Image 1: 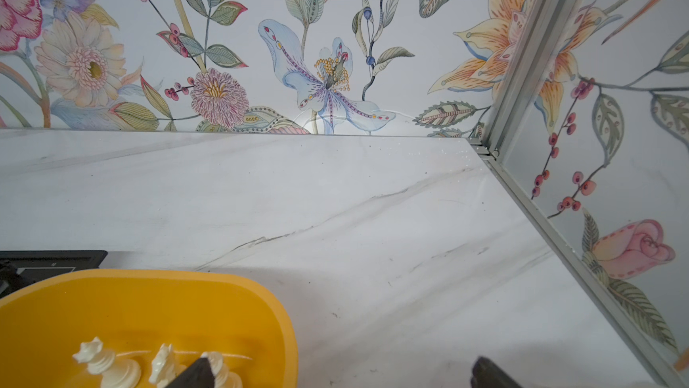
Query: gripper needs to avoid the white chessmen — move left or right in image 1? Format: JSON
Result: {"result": "right"}
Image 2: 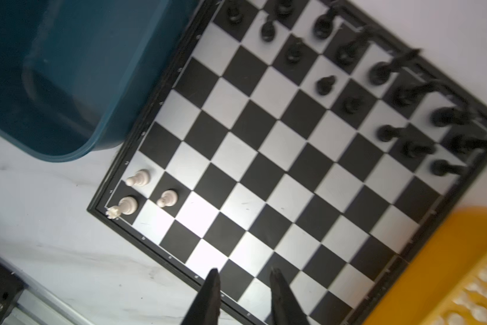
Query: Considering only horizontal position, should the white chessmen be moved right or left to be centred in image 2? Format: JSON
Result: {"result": "right"}
